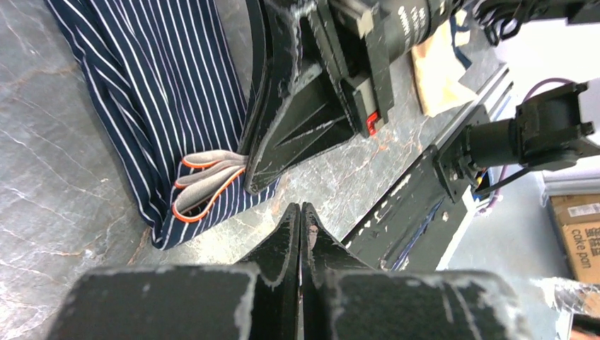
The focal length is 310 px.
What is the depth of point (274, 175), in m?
0.202
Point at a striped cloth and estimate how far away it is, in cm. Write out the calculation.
Position in the image: (148, 45)
Opposite edges: (104, 125), (233, 68)
Size in pixels = sqrt((233 - 104)^2 + (125 - 68)^2) = 141 px
True size ≈ 9.1 cm
Depth = focal length * true size / size in pixels = 310 * 9.1 / 141 = 20.0 cm
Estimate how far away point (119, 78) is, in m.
0.172
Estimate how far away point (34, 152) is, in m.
0.151
